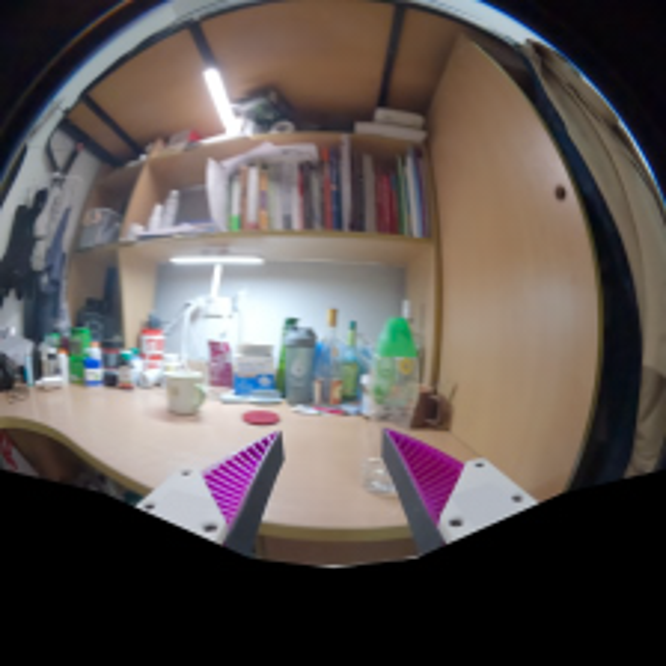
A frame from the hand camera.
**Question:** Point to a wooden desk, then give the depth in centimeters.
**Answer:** column 150, row 441, 33.4cm

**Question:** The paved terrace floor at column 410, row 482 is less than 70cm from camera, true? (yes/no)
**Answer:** Not visible.

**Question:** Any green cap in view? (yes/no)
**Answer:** Yes.

